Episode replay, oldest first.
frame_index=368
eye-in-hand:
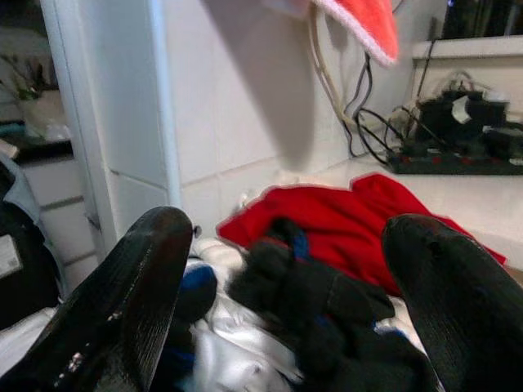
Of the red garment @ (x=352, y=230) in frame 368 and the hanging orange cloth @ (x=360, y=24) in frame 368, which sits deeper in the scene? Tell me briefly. The hanging orange cloth.
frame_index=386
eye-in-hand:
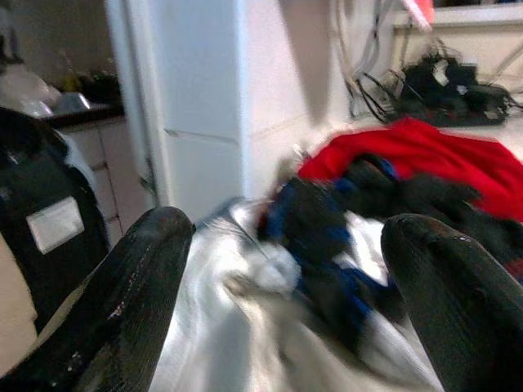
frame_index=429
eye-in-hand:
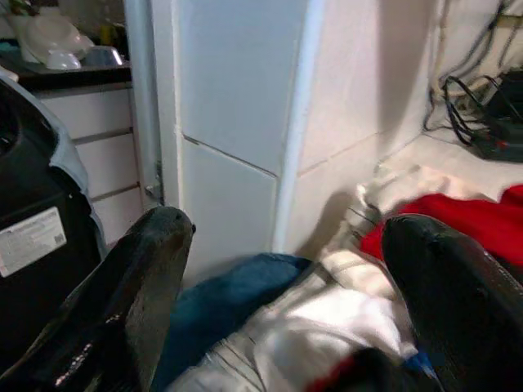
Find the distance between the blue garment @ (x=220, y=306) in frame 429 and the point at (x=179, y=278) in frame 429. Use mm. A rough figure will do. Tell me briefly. About 163 mm apart.
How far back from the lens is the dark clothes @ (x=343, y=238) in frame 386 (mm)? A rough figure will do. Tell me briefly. I'd estimate 222 mm.
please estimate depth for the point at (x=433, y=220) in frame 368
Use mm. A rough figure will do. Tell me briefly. About 88 mm.
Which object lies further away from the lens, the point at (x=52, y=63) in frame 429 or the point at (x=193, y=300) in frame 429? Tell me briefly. The point at (x=52, y=63) in frame 429 is more distant.
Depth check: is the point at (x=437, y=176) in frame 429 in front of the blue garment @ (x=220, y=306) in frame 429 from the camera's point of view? No
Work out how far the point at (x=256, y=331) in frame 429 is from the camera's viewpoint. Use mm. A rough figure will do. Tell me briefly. Roughly 174 mm from the viewpoint.
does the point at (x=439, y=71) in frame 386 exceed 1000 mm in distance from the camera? No
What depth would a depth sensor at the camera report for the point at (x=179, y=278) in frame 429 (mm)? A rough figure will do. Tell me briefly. I'd say 95 mm.
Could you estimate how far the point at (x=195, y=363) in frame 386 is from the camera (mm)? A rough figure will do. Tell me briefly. The depth is 184 mm.
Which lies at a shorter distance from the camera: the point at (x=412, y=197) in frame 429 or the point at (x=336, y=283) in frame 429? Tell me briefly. The closer one is the point at (x=336, y=283) in frame 429.
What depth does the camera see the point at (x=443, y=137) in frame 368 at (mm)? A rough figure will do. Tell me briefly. Approximately 651 mm.
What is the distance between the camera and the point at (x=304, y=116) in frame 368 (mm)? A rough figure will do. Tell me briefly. I'd estimate 506 mm.
